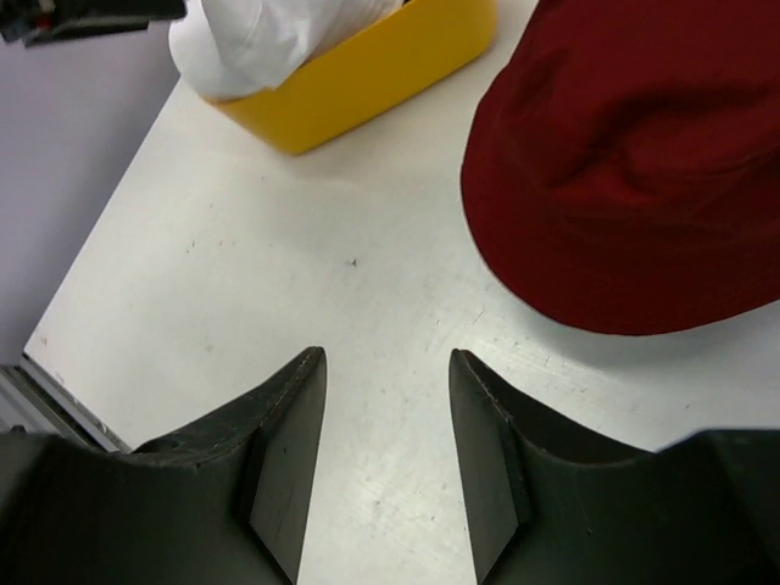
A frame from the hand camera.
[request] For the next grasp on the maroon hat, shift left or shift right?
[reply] Right
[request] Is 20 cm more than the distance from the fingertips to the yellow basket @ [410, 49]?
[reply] Nope
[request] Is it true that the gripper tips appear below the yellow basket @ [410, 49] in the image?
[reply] Yep
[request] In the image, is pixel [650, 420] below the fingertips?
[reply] Yep
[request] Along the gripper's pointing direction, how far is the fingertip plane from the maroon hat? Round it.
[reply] 9 cm
